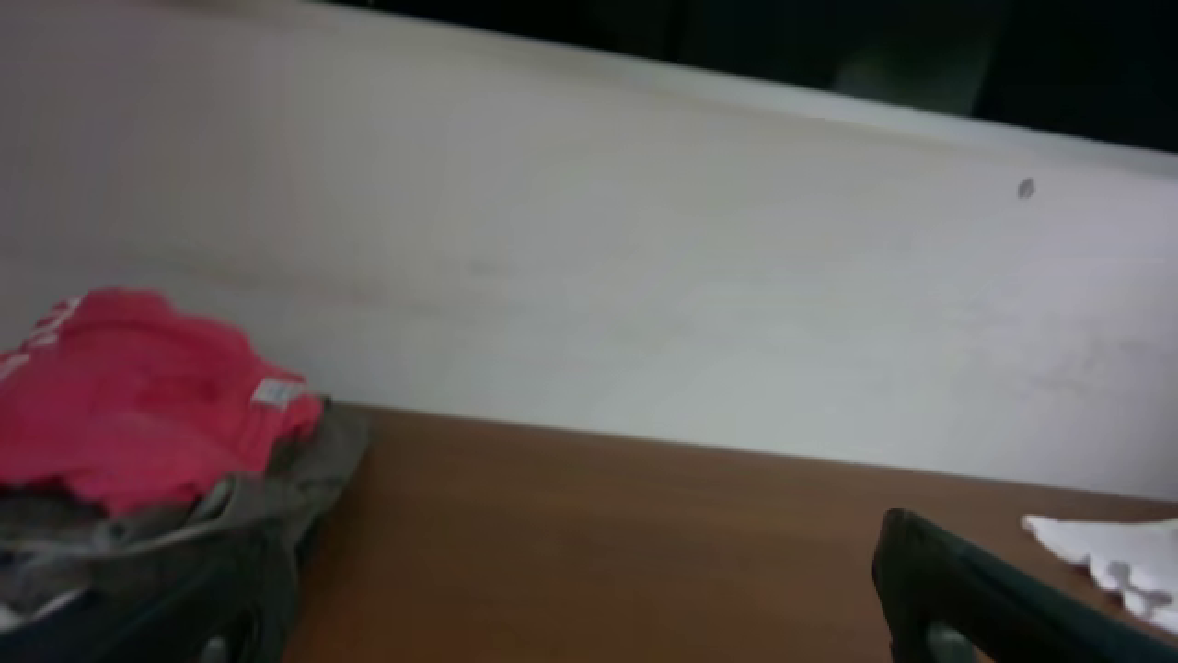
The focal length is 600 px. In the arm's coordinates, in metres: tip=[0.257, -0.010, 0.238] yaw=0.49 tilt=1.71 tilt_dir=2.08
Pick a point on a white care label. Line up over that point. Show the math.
White care label: at (277, 393)
Going straight down, the gripper lands: below the image
Error right in the image ≈ -0.206 m
Error up in the image ≈ 0.316 m
Image right, in the arm's axes = (cos(yaw), sin(yaw)) = (cos(0.49), sin(0.49)) = (0.882, 0.471)
Image up, in the arm's axes = (-sin(yaw), cos(yaw)) = (-0.471, 0.882)
Move = error right · image right + error up · image up = -0.206 · (0.882, 0.471) + 0.316 · (-0.471, 0.882) = (-0.331, 0.182) m
Goal = tip + move = (0.257, -0.010) + (-0.331, 0.182) = (-0.074, 0.172) m
Distance to move = √((-0.331)² + 0.182²) = 0.378 m
Already lined up (within 0.02 m)? 0.378 ≥ 0.02, so no
